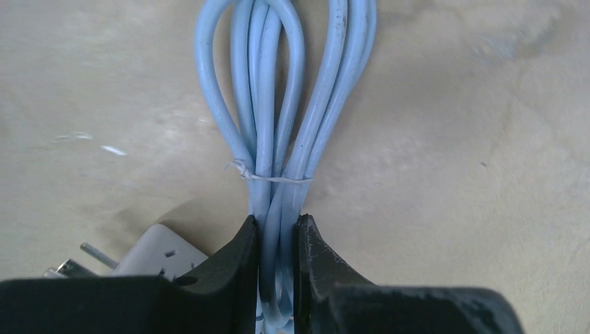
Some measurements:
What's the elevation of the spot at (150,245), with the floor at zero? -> 17 mm
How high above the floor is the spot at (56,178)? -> 0 mm
